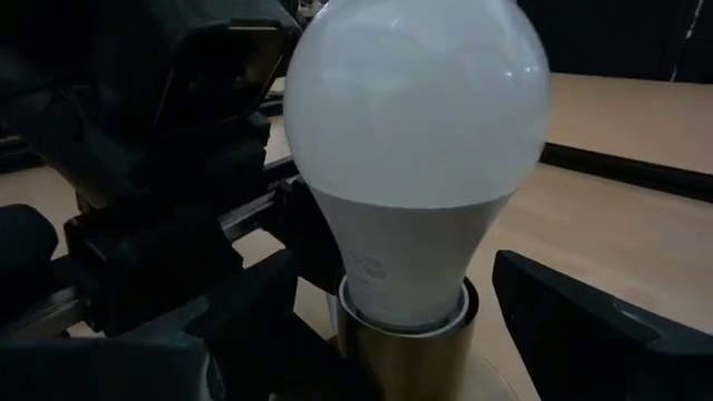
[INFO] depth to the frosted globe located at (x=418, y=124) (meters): 0.068
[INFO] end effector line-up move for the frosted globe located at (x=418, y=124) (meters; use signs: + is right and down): 0.000, -0.046
